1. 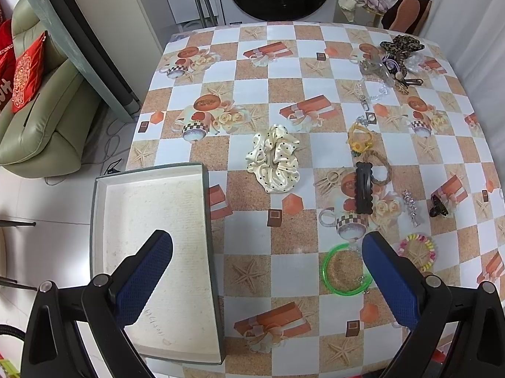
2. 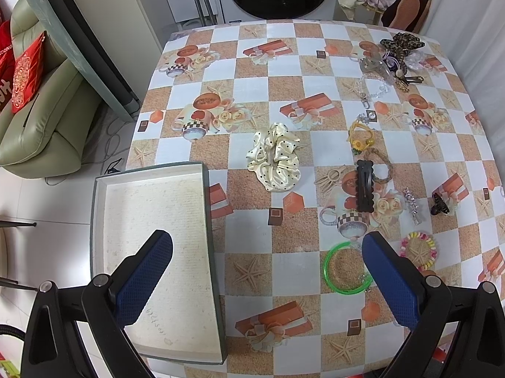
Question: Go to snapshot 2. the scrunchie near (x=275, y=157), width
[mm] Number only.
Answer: 74

